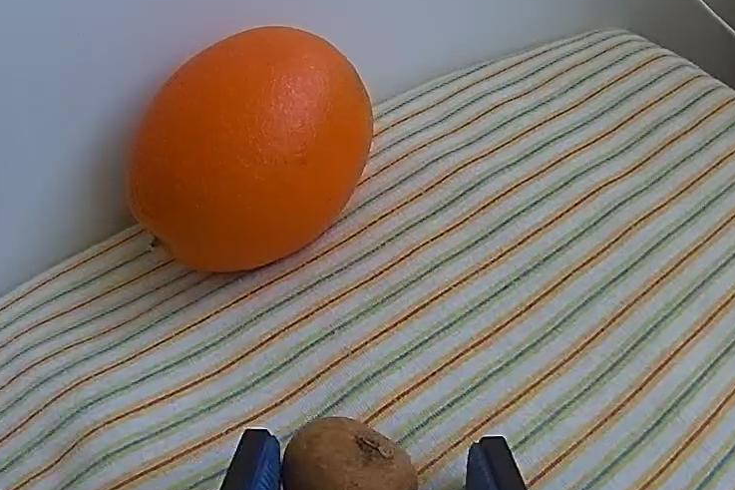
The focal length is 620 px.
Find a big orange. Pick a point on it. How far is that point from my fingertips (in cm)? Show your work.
Where the fingertips would meet: pixel (372, 465), depth ~ 12.9 cm
Big orange: pixel (252, 148), depth ~ 14.7 cm
Forward = object depth - fingertip depth = 14.7 - 12.9 = 1.8 cm
Right of the fingertips ~ -2.9 cm
Down from the fingertips ~ -7.3 cm
Total distance = sqrt(forward**2 + right**2 + down**2) = sqrt(1.8**2 + (-2.9)**2 + (-7.3)**2) = 8.1 cm
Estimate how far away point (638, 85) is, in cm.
20.8
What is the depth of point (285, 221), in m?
0.157
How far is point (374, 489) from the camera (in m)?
0.114
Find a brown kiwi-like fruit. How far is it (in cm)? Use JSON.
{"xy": [352, 477], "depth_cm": 11.4}
